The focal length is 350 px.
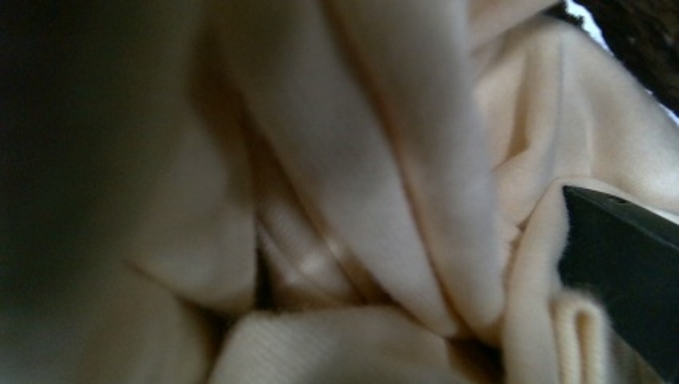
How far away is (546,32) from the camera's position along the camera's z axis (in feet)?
0.295
